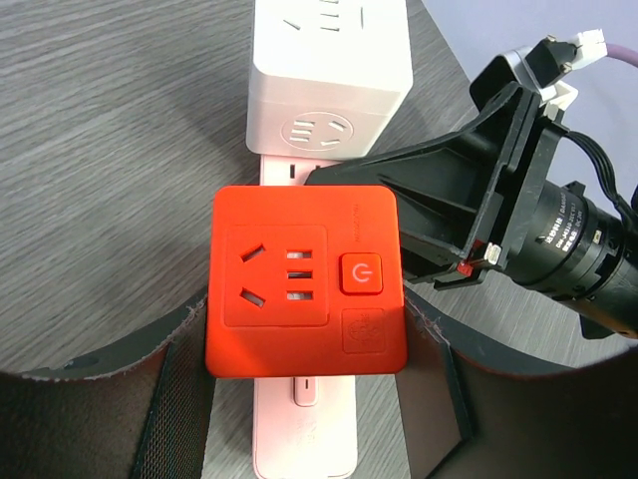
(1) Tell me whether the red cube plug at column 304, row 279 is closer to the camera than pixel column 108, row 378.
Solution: No
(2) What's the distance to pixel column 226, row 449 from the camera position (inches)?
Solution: 6.8 in, roughly.
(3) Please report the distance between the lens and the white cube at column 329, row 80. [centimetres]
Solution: About 13.9 cm from the camera.
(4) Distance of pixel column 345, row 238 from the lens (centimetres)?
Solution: It's roughly 12.4 cm from the lens.
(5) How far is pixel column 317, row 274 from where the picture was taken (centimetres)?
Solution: Maybe 12.0 cm.
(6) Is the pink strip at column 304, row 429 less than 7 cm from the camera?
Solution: No
